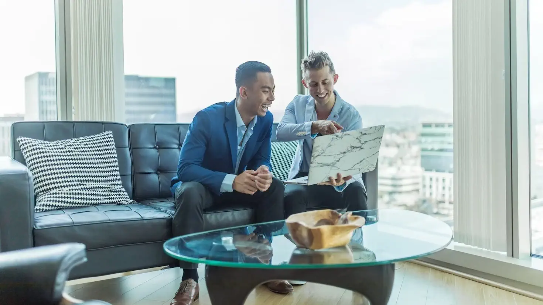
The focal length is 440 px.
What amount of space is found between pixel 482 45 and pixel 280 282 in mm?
1572

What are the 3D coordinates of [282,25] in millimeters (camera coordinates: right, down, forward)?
(90, -1083, 3742)

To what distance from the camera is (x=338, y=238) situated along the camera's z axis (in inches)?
50.4

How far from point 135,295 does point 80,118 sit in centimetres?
132

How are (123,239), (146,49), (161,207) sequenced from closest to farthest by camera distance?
(123,239) → (161,207) → (146,49)

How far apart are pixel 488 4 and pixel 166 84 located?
2.15 metres

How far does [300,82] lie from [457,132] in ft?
5.43

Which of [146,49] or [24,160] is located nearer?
[24,160]

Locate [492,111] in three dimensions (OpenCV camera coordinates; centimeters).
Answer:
(112, -21, 223)

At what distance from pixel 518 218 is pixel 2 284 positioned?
2189mm

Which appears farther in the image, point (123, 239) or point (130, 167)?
point (130, 167)

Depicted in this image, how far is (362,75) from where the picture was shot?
3.15 m

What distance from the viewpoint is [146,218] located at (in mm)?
1895

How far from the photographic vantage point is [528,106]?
7.23 ft

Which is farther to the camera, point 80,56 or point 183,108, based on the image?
point 183,108

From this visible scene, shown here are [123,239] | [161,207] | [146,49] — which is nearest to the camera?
[123,239]

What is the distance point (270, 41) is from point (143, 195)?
1850mm

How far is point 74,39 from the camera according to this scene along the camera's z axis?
2.81 metres

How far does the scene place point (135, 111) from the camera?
123 inches

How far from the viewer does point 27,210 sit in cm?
166

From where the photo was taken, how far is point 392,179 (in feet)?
9.78

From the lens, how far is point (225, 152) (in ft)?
7.23

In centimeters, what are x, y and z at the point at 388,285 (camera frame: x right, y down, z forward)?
(33, 38, 126)
